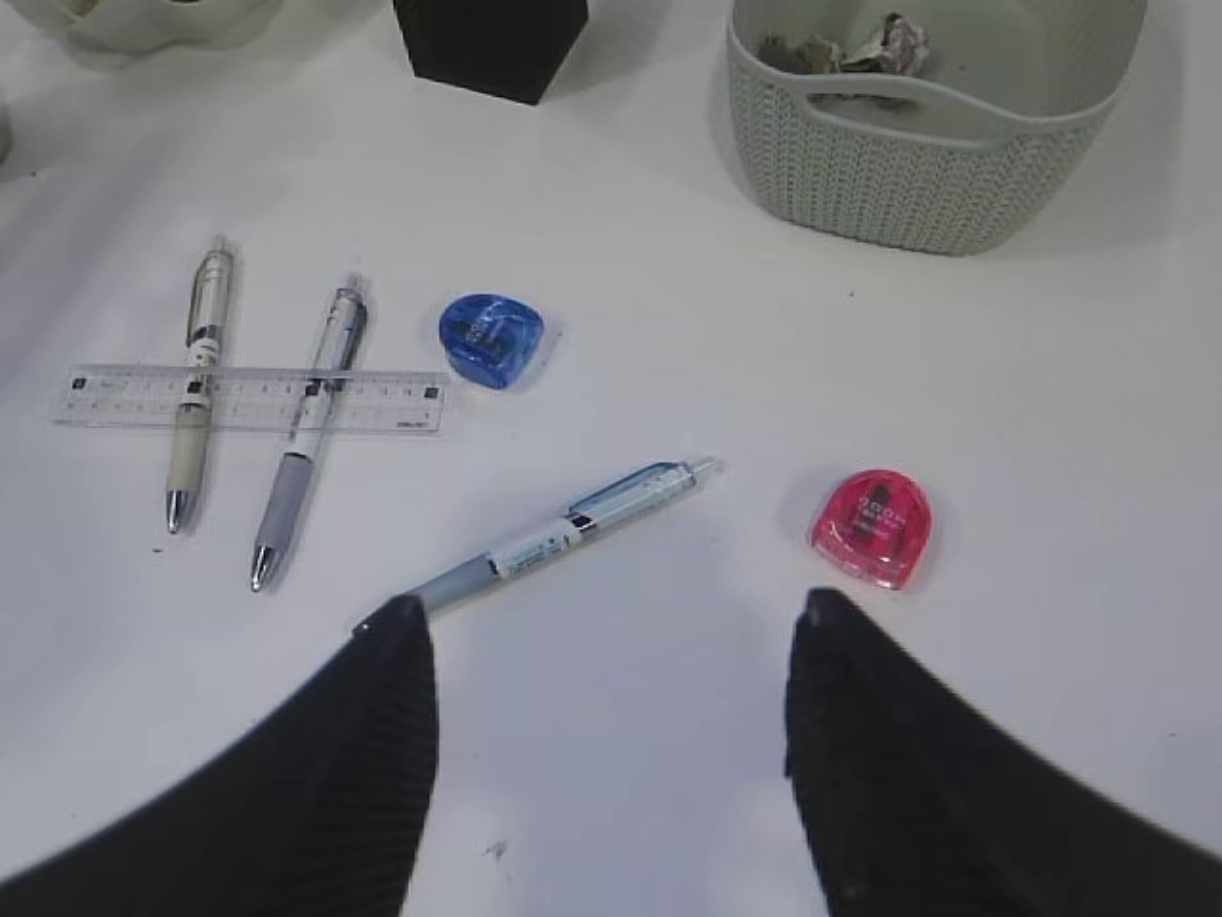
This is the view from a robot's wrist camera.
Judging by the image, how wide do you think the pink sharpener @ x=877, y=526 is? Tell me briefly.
From the image, the width of the pink sharpener @ x=877, y=526 is estimated at 3.9 cm.
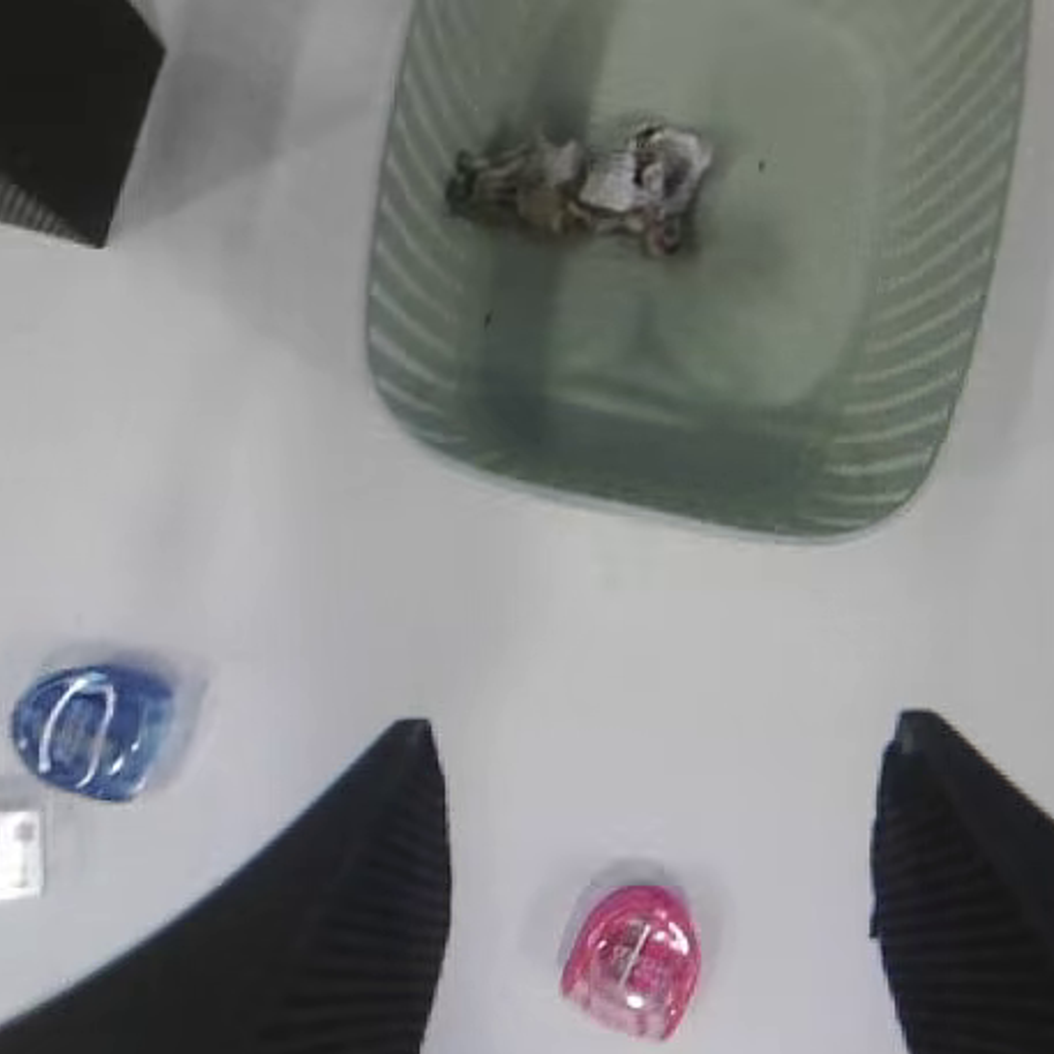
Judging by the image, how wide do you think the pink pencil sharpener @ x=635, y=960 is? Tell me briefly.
From the image, the width of the pink pencil sharpener @ x=635, y=960 is estimated at 4.1 cm.
